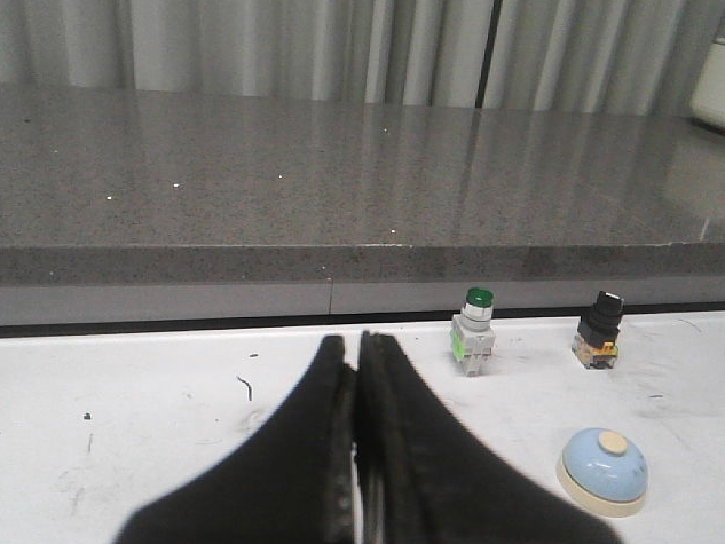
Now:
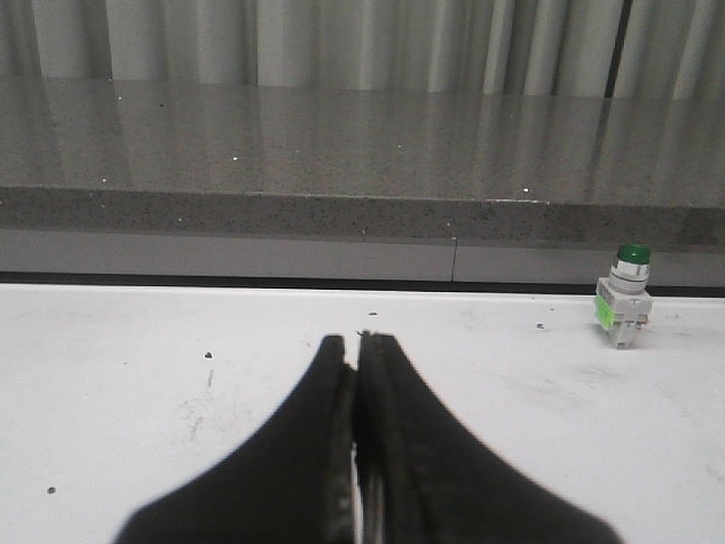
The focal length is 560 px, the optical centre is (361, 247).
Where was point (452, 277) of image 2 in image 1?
[330, 310]
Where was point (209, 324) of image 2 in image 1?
[87, 380]
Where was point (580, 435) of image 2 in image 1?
hidden
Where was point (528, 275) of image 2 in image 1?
[397, 306]
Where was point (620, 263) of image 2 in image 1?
[468, 306]
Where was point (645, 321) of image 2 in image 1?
[489, 353]
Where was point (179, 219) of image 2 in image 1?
[50, 272]
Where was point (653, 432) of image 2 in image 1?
hidden
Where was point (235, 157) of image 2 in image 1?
[109, 196]
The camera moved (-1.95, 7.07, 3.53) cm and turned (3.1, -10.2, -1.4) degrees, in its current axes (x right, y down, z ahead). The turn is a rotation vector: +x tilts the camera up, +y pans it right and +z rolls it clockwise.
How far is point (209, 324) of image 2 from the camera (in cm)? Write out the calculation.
Match in image 1: (87, 380)
Lens distortion: small
Corrected for the turn = (87, 380) rotated by (-3.1, 10.2, 1.4) degrees = (196, 397)
Shift in y = 397 - 324 = 73 px
Pixels from centre = 397 - 247 = 150 px
Depth = (focal length * move down - pixels from centre * move ahead) / shift = (560 * 7.07 - 150 * 3.53) / 73 = (3959.2 - 529.5) / 73 = 3429.7 / 73 = 47.0 cm
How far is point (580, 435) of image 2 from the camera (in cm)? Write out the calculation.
Match in image 1: hidden, so can't triangulate
Depth by eye ~ 36.6 cm
